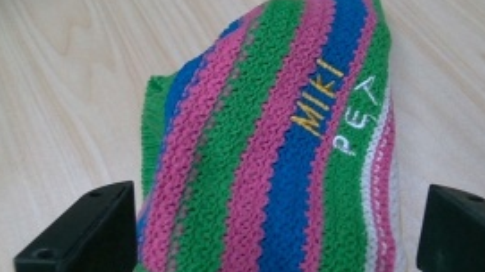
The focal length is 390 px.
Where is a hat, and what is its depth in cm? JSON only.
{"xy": [272, 260], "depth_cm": 12.8}
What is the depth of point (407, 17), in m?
0.208
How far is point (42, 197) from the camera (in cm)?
20.9
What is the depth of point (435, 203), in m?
0.091
